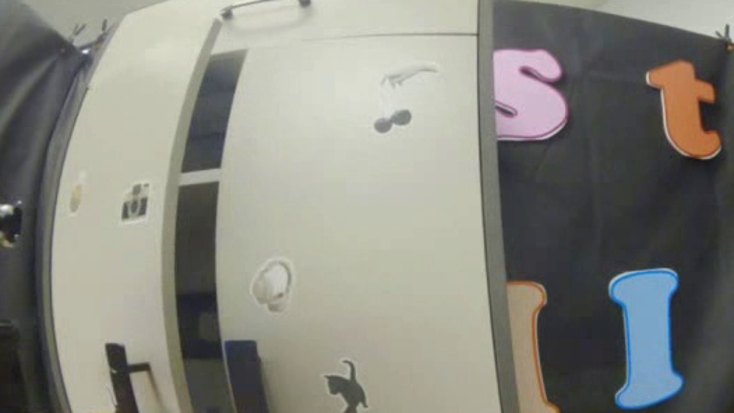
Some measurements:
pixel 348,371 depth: 41 centimeters.
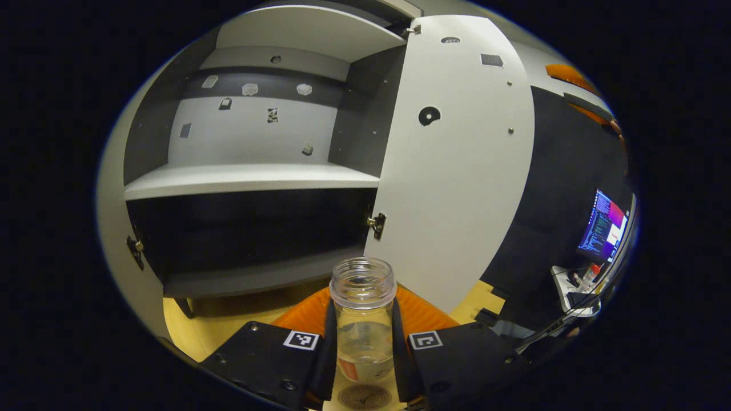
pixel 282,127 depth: 41 centimeters.
